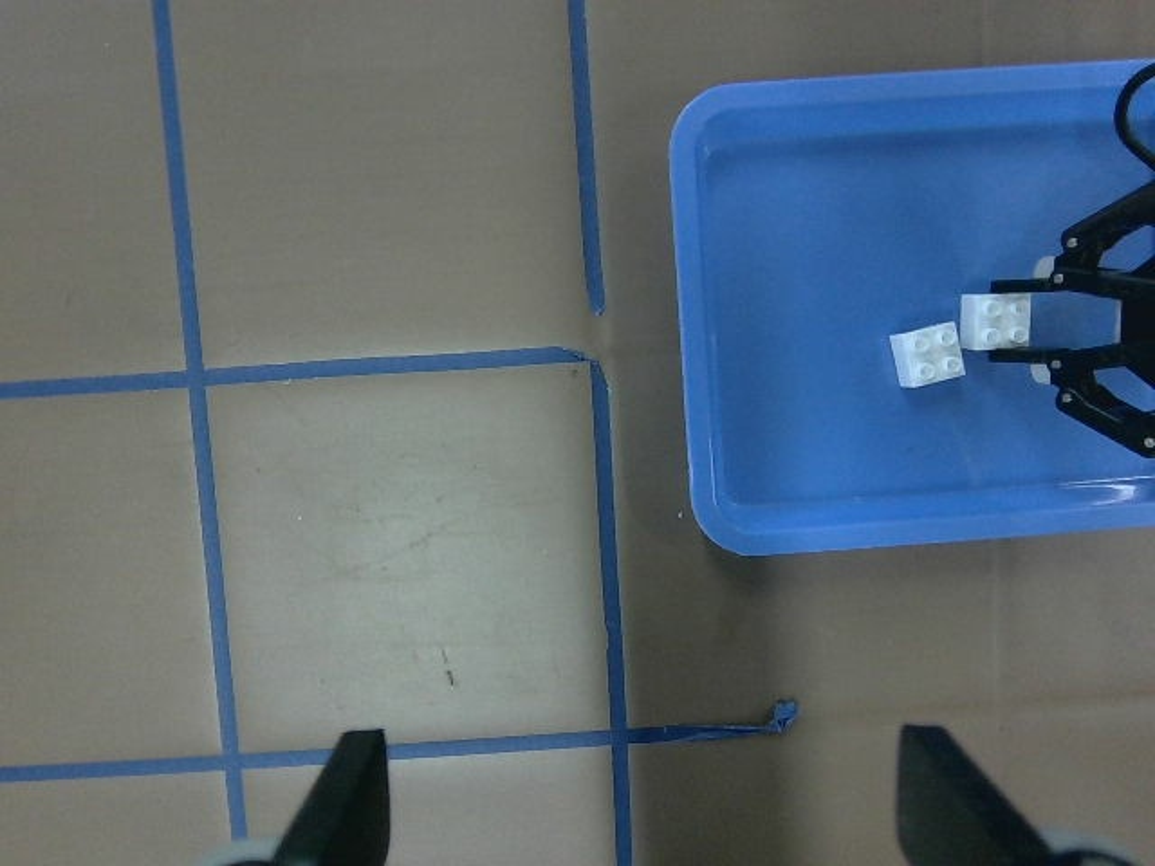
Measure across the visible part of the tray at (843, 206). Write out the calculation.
Actual span ≈ 26.5 cm
Edge pixels: (903, 75), (932, 542)
Span in the image = √((932 − 903)² + (542 − 75)²) = 468 px
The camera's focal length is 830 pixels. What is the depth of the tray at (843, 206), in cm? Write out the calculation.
Distance from the camera = focal length × actual span ÷ span in the image = 830 × 26.5 ÷ 468 = 47.0 cm
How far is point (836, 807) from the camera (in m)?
0.53
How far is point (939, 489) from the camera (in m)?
0.51
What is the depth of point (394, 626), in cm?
51.5
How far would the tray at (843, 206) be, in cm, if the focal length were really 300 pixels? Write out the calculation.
Distance from the camera = focal length × actual span ÷ span in the image = 300 × 26.5 ÷ 468 = 17.0 cm
